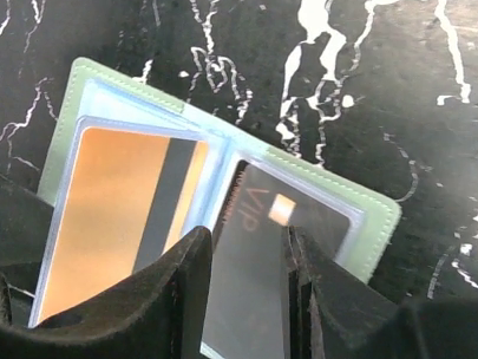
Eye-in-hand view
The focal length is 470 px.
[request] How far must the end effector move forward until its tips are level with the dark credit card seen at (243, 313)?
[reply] Something like 5 mm.
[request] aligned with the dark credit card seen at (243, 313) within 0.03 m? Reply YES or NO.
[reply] NO
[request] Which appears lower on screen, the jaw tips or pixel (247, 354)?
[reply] Pixel (247, 354) is lower in the image.
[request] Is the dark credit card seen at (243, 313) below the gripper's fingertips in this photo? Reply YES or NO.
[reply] YES.
